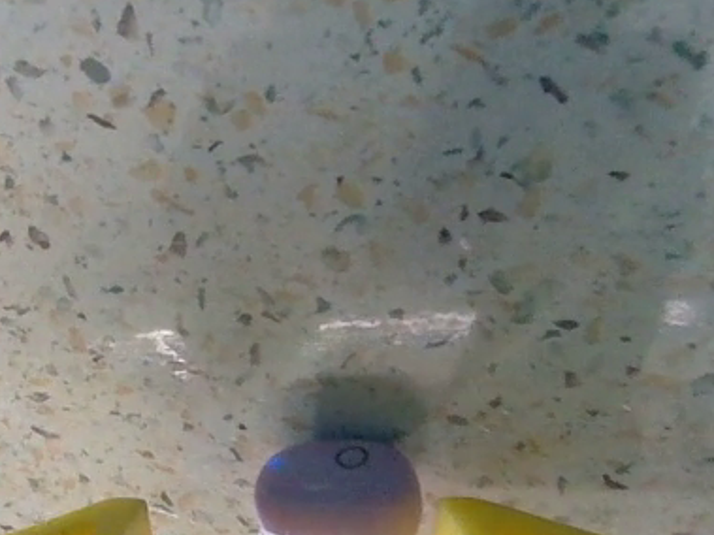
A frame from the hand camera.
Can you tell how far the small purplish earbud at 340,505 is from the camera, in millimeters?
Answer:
89mm
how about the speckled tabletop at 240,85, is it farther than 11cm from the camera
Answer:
no
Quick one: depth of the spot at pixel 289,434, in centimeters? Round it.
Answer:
10cm
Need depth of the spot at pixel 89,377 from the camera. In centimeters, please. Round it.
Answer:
10cm
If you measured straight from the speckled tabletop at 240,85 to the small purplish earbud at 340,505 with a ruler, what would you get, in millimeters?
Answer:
50mm
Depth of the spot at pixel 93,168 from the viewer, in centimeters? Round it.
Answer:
8cm
